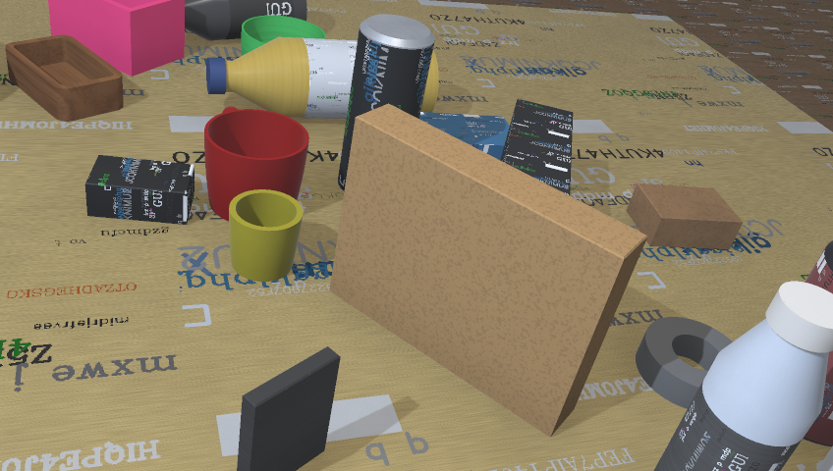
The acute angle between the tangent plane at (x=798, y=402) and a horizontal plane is 70 degrees.
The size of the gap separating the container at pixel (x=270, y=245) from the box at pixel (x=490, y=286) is 2.8 cm.
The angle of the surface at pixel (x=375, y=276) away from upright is 0 degrees.
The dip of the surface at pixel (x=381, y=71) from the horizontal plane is 90 degrees.
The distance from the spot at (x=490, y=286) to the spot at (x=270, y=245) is 14.6 cm.
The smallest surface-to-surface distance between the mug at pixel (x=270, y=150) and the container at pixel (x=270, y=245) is 1.3 cm.
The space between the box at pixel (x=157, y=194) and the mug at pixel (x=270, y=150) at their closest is 0.8 cm.
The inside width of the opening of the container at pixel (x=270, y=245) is 3.8 cm.
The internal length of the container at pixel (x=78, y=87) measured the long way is 8.2 cm.
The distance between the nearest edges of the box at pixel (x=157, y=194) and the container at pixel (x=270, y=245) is 4.1 cm.
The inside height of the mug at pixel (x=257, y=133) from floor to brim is 5.3 cm.
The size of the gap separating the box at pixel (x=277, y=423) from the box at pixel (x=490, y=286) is 9.6 cm.
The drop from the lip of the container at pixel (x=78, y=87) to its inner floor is 2.2 cm.
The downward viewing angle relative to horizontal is 34 degrees.
